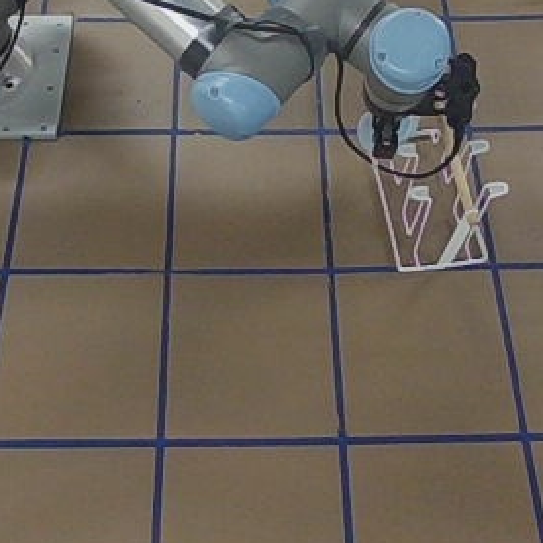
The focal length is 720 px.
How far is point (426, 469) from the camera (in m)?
0.927
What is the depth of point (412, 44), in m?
0.684
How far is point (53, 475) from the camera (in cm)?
92.8
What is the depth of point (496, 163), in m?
1.147
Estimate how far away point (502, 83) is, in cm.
122.1
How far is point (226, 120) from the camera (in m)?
0.677
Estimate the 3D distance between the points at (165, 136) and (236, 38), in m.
0.528
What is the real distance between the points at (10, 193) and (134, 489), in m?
0.478
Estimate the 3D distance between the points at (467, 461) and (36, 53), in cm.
90.3
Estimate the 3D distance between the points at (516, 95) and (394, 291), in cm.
42.0
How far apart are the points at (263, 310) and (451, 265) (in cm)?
28.5
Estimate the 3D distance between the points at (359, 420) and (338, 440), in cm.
3.8
